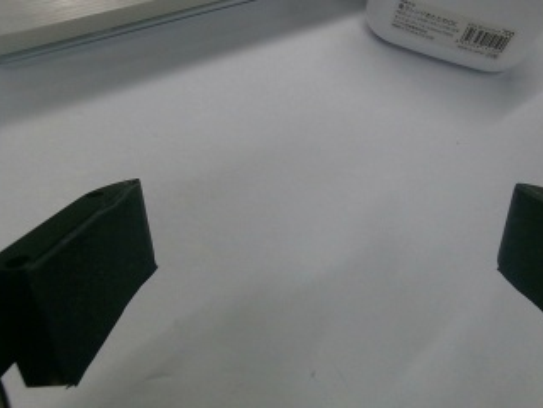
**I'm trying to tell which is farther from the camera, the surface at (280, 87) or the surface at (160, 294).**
The surface at (280, 87).

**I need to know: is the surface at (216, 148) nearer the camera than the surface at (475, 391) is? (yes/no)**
No.

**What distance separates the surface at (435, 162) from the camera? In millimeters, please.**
180 mm.

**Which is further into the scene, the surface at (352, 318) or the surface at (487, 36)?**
The surface at (487, 36).

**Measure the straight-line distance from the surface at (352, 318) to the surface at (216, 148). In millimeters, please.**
97 mm.

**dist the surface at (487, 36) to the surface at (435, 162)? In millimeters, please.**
95 mm.

